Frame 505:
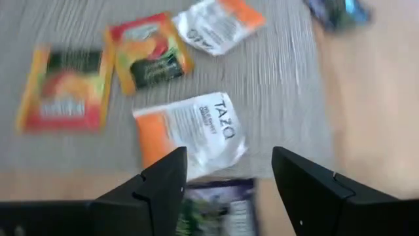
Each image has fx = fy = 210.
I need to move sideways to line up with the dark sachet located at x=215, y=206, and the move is 0.01 m to the left.
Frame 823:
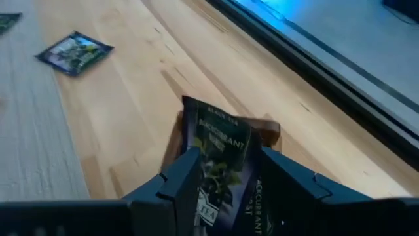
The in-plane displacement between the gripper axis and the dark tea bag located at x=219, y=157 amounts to 0.01 m to the left and 0.01 m down.
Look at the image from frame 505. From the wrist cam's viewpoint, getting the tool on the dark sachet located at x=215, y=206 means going down.
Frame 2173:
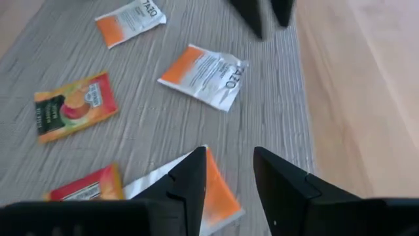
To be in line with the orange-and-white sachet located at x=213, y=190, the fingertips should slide 0.01 m to the left.
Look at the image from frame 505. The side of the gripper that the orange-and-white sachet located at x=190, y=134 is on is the left.
